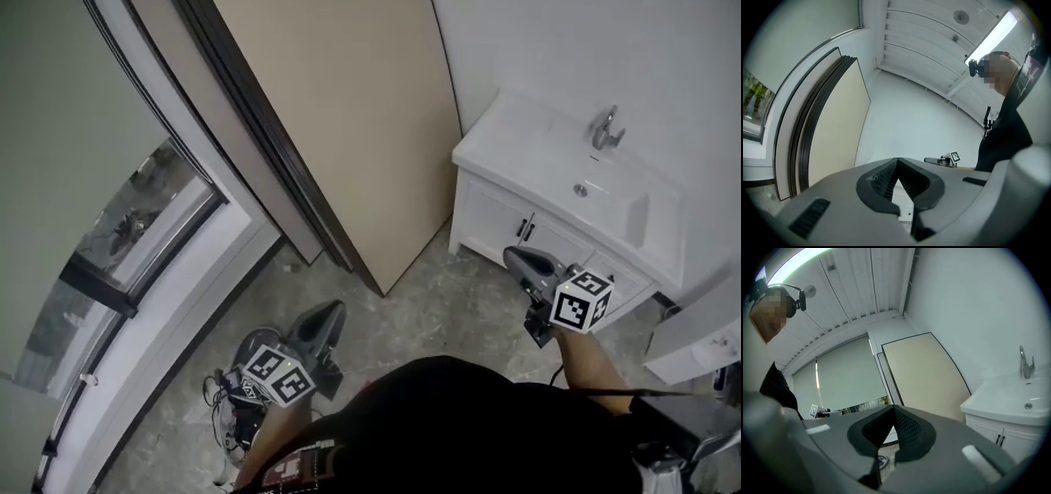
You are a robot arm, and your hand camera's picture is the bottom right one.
What distance separates the spot at pixel 944,340 from the camera?
A. 21 centimetres
B. 96 centimetres
C. 206 centimetres
D. 44 centimetres
B.
What depth does the camera see the spot at pixel 866,374 at?
A. 225 centimetres
B. 156 centimetres
B.
For my depth test, please say which of the spot at pixel 855,314 and the spot at pixel 925,371 is the farther object.
A. the spot at pixel 925,371
B. the spot at pixel 855,314
B.
What's the distance to the spot at pixel 906,402 from the camera position?
A. 76 centimetres
B. 52 centimetres
A.
depth of the spot at pixel 848,333
A. 496 centimetres
B. 231 centimetres
C. 338 centimetres
D. 157 centimetres
D.
Estimate the camera's range to the spot at pixel 928,337.
A. 70 centimetres
B. 112 centimetres
B.
Judging from the image, how far is the spot at pixel 928,337 from the spot at pixel 866,374?
A. 96 centimetres
B. 218 centimetres
C. 145 centimetres
D. 329 centimetres
C.
